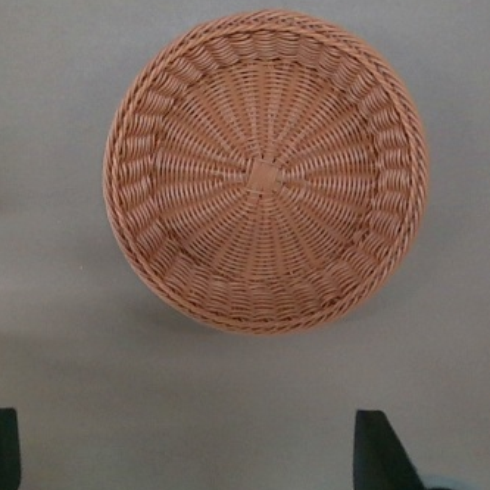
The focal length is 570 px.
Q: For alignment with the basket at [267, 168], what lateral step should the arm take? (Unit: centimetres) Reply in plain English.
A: My estimate is 4.7 centimetres to the right.
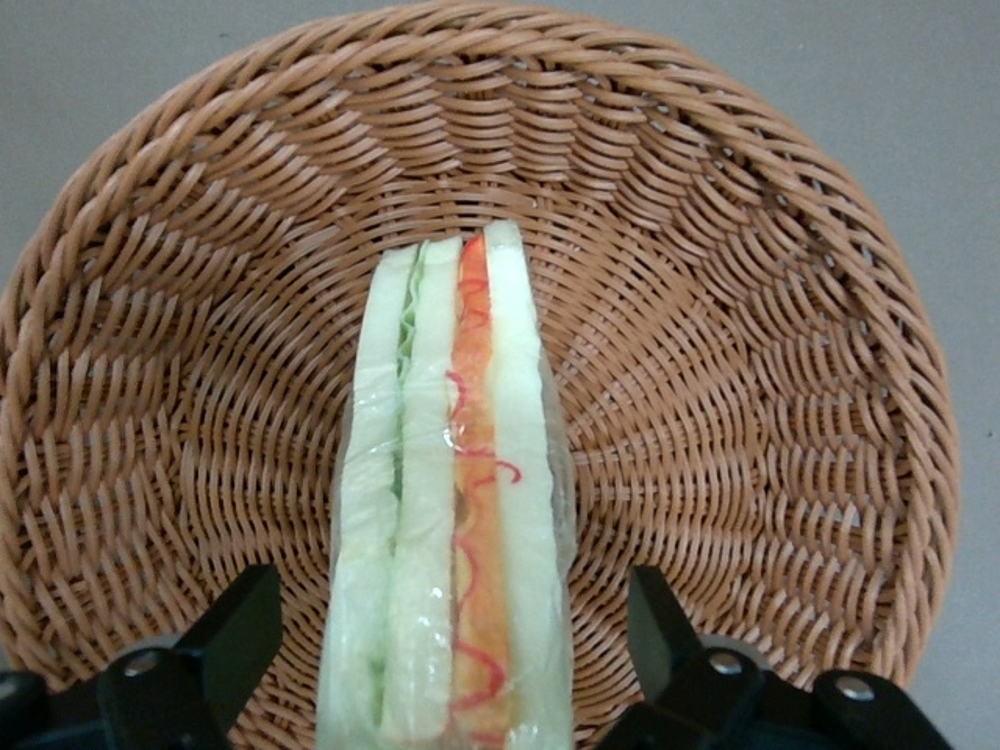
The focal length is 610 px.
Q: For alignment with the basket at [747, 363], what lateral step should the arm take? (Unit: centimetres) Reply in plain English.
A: My estimate is 10.0 centimetres to the right.
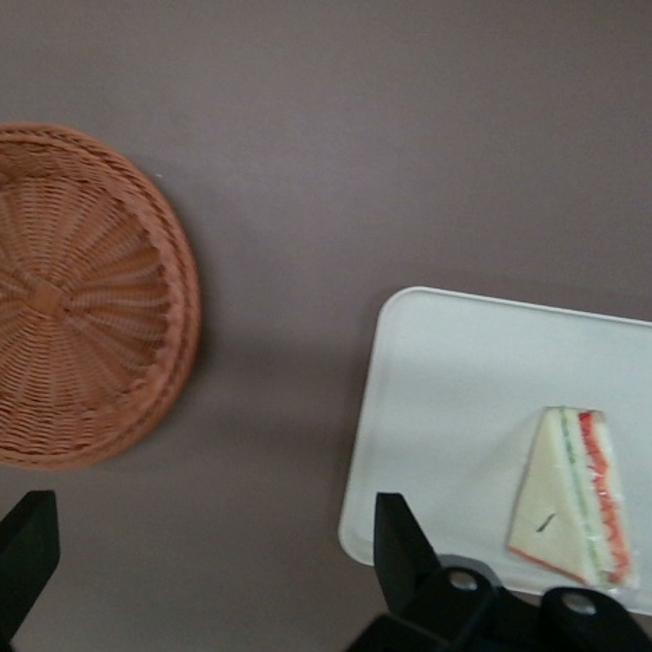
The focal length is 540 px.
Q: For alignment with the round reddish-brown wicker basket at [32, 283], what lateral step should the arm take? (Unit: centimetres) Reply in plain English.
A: My estimate is 19.4 centimetres to the left.
